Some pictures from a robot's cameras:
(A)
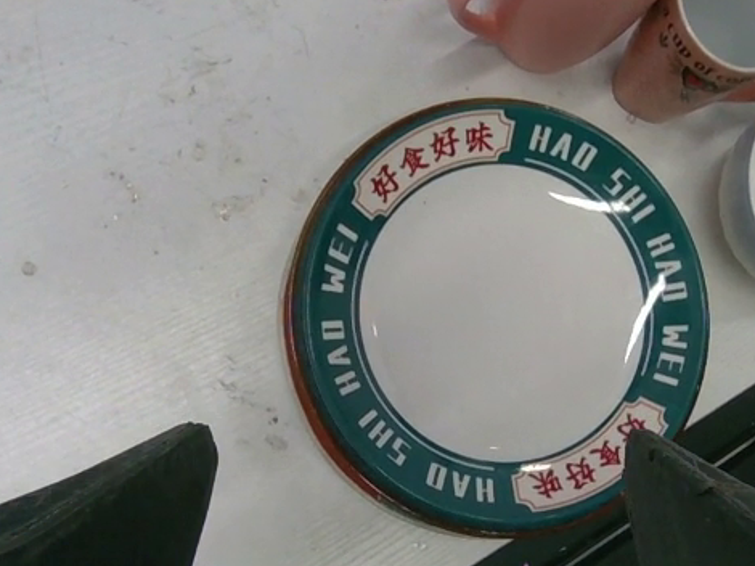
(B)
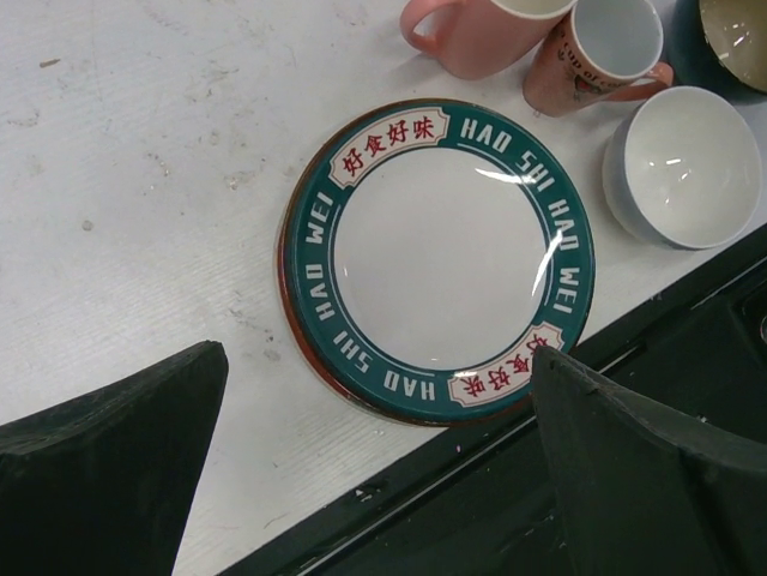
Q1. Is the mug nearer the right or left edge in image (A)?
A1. right

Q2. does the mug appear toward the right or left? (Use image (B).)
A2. right

